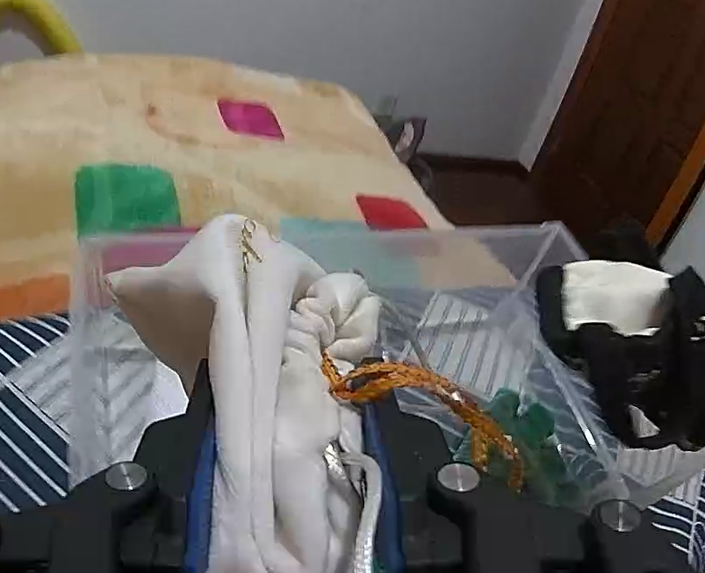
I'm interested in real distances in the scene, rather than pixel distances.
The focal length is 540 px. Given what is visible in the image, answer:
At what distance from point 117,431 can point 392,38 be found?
174.4 cm

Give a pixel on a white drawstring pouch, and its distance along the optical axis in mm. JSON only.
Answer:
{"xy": [269, 376], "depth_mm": 106}

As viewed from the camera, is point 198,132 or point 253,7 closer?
point 198,132

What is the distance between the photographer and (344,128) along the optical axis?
81.0 cm

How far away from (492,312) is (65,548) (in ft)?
1.005

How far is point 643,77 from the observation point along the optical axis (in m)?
1.805

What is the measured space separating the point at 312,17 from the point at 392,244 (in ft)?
4.893

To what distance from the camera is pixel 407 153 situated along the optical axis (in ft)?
5.541

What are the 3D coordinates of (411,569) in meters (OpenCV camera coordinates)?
(0.009, 0.039, 0.068)

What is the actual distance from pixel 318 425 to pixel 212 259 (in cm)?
4.3

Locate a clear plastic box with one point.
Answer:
(479, 253)

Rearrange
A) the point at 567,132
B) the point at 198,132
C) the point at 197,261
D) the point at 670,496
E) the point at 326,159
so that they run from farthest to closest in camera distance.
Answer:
the point at 567,132 > the point at 326,159 > the point at 198,132 > the point at 670,496 > the point at 197,261

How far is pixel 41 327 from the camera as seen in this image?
0.807ft

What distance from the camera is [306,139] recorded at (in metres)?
0.741

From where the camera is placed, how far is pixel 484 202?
215.4cm

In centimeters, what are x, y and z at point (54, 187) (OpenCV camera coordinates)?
(-27.8, -9.0, 44.6)

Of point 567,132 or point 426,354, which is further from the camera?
point 567,132

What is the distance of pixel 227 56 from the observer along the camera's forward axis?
1.470m

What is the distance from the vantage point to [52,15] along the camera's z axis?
3.655 ft
